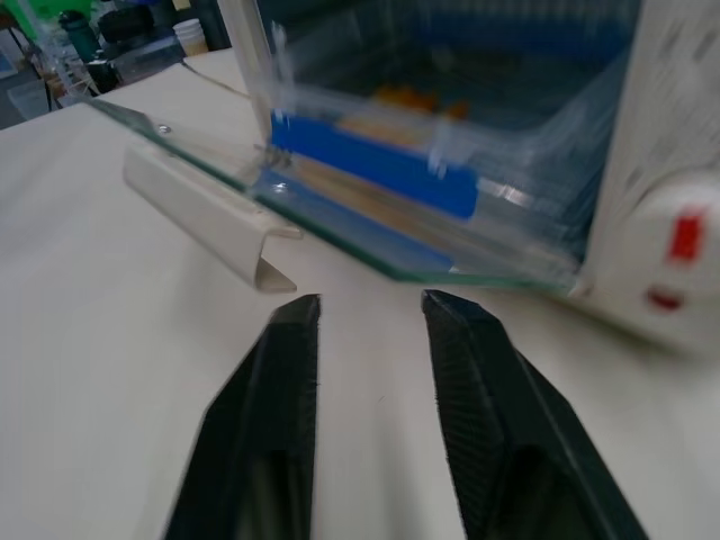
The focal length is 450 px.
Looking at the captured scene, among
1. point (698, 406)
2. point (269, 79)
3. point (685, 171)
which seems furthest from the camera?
point (269, 79)

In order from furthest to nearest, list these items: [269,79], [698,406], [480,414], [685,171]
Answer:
1. [269,79]
2. [698,406]
3. [685,171]
4. [480,414]

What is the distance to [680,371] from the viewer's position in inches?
7.22

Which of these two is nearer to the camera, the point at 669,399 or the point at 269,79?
the point at 669,399

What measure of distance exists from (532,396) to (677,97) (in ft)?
0.404

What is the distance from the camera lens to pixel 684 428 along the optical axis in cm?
16.8

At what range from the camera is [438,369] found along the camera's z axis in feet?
0.290

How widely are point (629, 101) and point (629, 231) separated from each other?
0.155 feet

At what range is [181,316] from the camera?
271 millimetres

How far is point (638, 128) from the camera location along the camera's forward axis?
0.483 feet

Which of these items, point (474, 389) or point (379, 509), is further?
point (379, 509)

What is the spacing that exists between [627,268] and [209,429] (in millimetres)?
170

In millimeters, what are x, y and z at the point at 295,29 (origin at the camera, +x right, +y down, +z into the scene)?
(-40, -165, 308)

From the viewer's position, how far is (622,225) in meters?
0.168

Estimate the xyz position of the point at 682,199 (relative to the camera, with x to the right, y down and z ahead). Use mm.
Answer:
(104, -21, 139)

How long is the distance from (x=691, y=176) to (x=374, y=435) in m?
0.148

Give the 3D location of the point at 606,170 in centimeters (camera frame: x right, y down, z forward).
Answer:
(9.4, -3.6, 16.4)

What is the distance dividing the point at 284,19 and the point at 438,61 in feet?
0.488

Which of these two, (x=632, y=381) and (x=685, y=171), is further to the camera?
(x=632, y=381)

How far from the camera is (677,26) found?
0.410ft

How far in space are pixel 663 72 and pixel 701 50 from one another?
1.0cm

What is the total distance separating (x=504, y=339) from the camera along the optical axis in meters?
0.073

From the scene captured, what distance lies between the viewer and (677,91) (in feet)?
0.437
